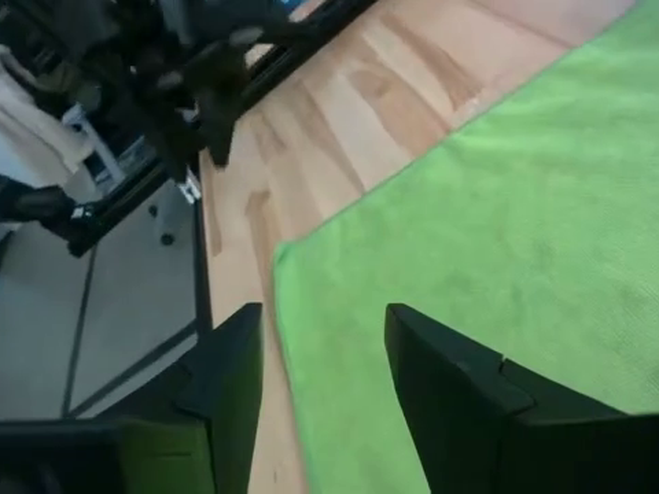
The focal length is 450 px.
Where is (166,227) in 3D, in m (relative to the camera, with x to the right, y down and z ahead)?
(-0.902, -0.111, 2.402)

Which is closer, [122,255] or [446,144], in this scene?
[446,144]

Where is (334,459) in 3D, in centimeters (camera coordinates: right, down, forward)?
(0.3, 13.2, 27.8)

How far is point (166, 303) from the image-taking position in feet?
6.529

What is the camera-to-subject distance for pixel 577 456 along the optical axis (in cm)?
5.0

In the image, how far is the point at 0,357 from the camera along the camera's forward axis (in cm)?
284.7

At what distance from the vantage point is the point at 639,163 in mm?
272

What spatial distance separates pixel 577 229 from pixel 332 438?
19.5 centimetres

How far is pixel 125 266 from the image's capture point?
245.4 centimetres

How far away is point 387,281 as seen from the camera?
0.328m

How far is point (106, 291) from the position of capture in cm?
242.8

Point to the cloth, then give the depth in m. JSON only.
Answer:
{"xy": [515, 233], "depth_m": 0.293}

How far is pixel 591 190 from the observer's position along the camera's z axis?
28.0cm

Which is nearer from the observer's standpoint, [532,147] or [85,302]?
[532,147]

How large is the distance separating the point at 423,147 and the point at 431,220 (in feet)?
0.259

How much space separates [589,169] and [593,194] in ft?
0.065

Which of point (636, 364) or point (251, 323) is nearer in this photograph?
point (251, 323)

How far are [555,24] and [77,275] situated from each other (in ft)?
10.108
